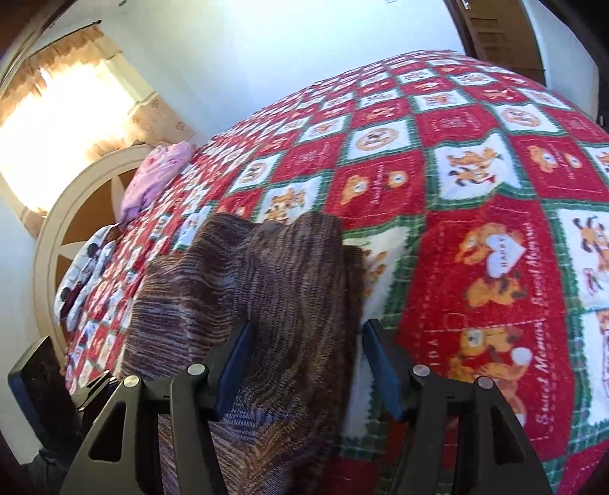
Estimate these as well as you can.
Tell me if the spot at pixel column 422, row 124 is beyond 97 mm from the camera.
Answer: yes
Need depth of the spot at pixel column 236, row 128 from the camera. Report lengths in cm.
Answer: 102 cm
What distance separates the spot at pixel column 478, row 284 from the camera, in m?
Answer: 0.10 m
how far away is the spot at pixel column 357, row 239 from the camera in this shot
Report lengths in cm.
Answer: 16 cm
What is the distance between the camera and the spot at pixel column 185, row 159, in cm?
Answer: 119 cm
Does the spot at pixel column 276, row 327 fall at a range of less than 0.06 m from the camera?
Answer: no
